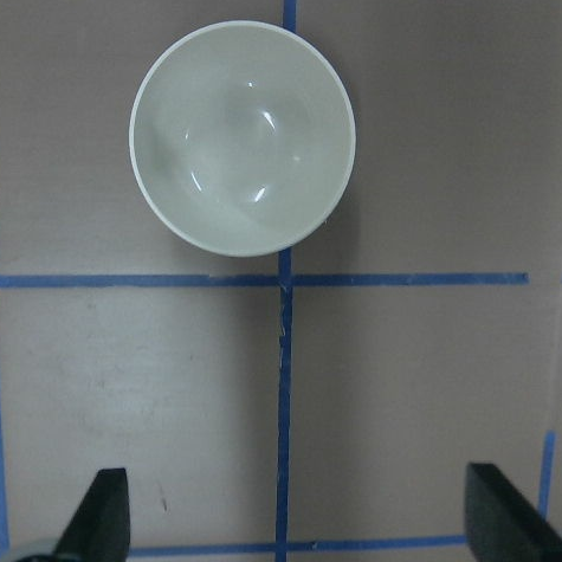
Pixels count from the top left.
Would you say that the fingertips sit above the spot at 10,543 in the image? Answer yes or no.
Yes.
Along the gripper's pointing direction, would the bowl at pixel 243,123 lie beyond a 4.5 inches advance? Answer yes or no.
yes
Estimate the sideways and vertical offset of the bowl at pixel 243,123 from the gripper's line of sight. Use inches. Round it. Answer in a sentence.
Shift 1 inch left and 6 inches up.
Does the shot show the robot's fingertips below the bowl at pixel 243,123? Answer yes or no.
Yes.
